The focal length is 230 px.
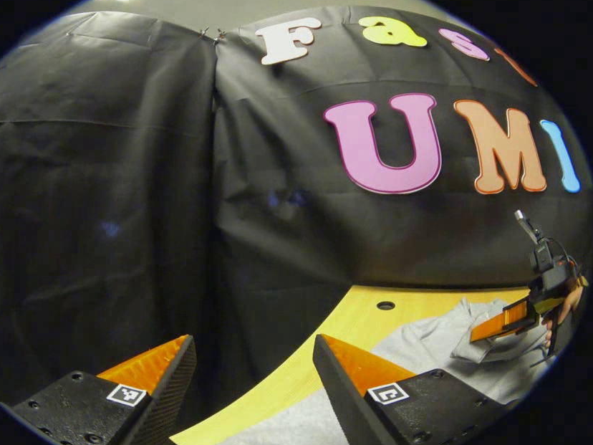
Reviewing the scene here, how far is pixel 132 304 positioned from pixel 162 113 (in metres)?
0.540

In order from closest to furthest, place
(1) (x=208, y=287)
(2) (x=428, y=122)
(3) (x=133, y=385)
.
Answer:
(3) (x=133, y=385)
(2) (x=428, y=122)
(1) (x=208, y=287)

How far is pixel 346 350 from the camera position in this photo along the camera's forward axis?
0.110m

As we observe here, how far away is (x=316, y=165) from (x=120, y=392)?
69.0 cm

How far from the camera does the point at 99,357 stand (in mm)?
260

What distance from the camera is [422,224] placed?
58.8cm

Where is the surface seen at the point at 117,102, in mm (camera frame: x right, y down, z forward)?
(-386, -333, 338)

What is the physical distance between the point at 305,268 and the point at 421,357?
0.488 meters

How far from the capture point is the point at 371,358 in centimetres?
9.9

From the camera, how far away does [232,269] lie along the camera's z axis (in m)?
0.726

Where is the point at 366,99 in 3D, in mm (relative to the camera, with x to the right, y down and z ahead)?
(226, -415, 573)

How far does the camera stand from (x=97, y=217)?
32.2cm

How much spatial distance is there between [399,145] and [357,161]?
14.1 centimetres

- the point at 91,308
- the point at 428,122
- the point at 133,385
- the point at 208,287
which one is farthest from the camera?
the point at 208,287

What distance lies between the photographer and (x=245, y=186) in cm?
71.4

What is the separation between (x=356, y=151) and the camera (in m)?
0.618

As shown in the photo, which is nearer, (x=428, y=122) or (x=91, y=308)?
(x=91, y=308)

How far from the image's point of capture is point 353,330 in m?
0.480

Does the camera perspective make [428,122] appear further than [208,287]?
No

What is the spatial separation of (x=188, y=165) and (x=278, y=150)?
0.930ft

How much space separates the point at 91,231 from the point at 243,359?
75.9 centimetres

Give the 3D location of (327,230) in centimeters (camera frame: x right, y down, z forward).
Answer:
(9.7, 2.6, 70.2)
